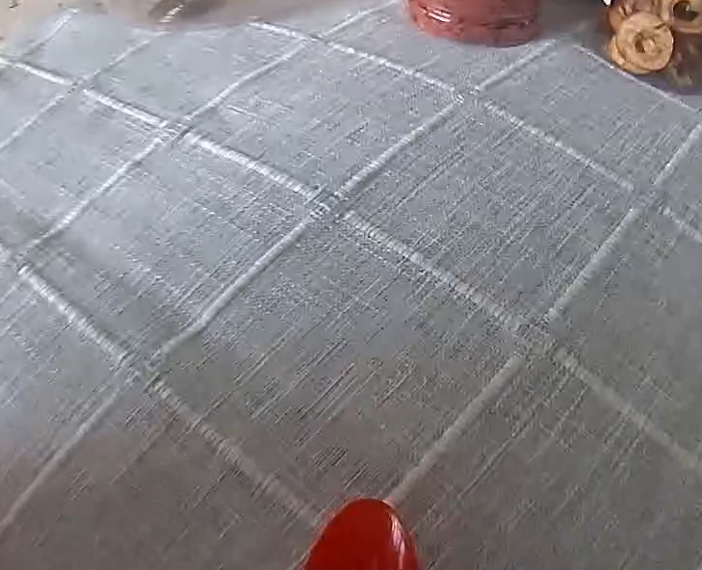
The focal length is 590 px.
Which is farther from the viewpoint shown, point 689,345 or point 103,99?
point 103,99

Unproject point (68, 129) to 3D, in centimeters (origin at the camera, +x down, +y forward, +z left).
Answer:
(-6.9, 21.4, 10.9)

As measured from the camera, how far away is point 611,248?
16.7 centimetres

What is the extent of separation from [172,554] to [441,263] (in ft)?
0.34

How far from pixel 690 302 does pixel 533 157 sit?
0.224ft

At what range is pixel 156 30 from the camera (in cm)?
25.3

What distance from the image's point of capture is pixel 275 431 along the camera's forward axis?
137 millimetres

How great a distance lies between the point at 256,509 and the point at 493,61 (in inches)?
7.43

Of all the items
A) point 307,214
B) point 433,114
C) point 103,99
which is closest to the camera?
point 307,214

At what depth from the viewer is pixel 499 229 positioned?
0.559 ft

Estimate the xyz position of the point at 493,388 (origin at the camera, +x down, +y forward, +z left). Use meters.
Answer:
(0.025, 0.142, -0.035)

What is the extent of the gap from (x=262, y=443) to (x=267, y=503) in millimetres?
15

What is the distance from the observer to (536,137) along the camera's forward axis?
195 millimetres

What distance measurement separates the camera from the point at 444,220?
173 millimetres

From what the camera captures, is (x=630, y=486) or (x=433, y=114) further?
(x=433, y=114)

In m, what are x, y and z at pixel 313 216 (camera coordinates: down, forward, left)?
(-0.021, 0.175, 0.011)

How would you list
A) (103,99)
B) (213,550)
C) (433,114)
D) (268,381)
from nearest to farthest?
(213,550)
(268,381)
(433,114)
(103,99)

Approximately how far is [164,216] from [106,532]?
0.10 metres

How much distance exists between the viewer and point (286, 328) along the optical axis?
15.3 centimetres

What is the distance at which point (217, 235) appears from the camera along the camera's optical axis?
0.17m

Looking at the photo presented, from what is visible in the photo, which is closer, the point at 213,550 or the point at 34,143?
the point at 213,550

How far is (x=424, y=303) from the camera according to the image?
0.16 m

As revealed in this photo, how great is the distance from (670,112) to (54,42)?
28.1 cm
